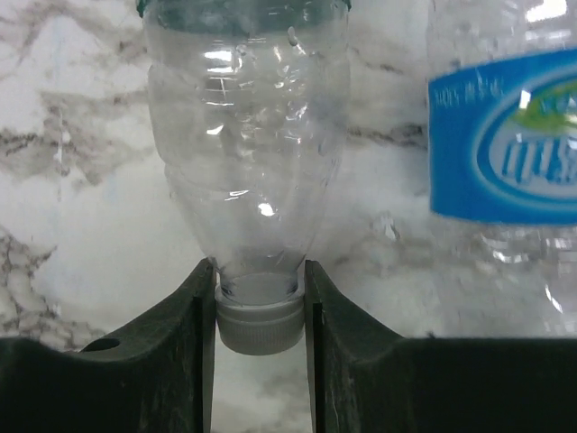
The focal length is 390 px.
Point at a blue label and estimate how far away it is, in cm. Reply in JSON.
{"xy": [543, 131], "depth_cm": 8.7}
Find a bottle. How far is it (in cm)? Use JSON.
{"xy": [249, 71], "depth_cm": 14.2}
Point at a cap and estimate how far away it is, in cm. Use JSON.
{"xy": [259, 328], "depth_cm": 12.2}
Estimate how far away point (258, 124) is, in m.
0.148
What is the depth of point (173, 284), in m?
0.176
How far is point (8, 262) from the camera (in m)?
0.191
